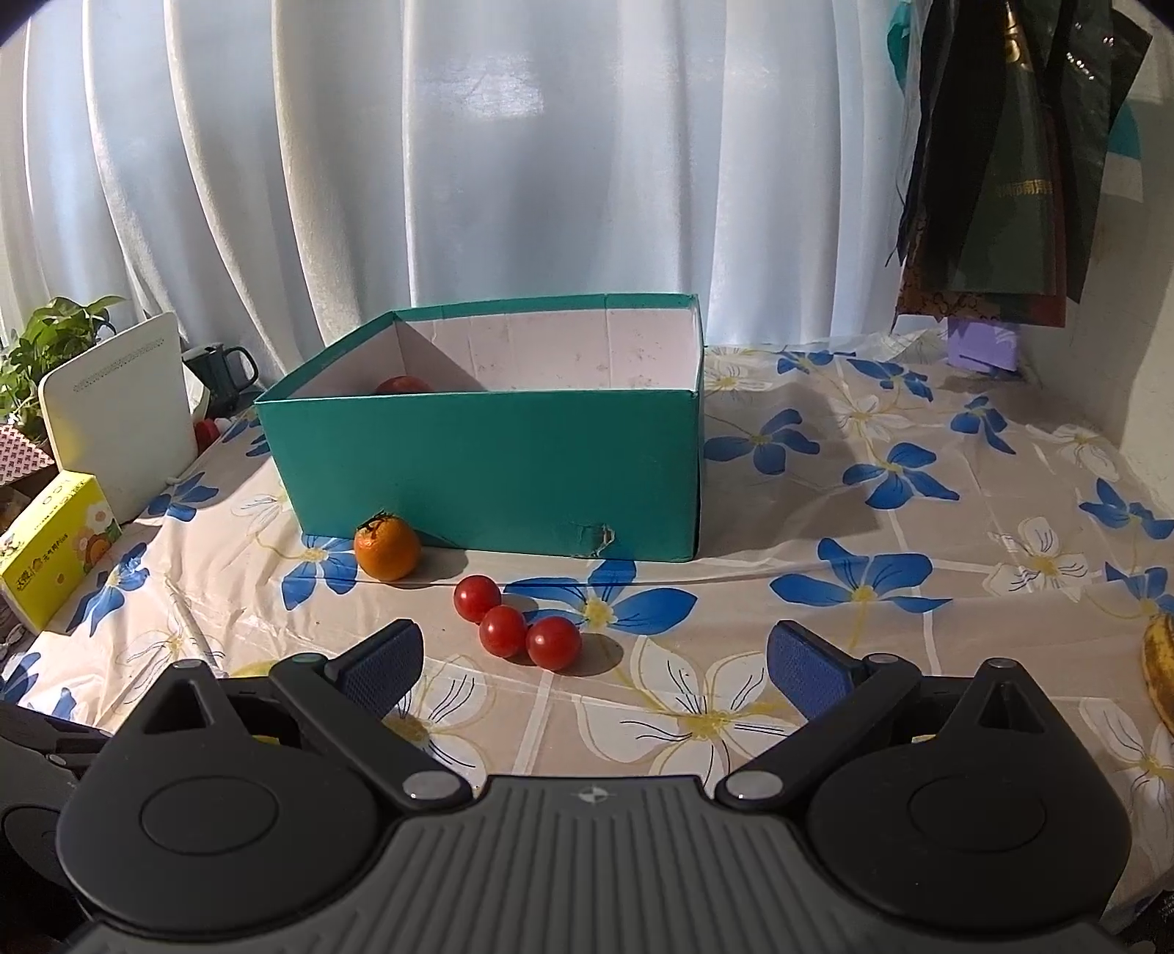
Operator: Which way across the photo must one of the tomatoes be dragged so that it reaches the mug? Answer right or left.
Robot: left
Operator: To place the tomatoes at the mug, would a person move it down or up in the picture?
Robot: up
Operator: Is the tomatoes supposed to come closer to the camera or go farther from the camera to get to the mug?
Robot: farther
Operator: Is the 4 centimeters finger gap too small to fit one of the tomatoes?
Robot: No
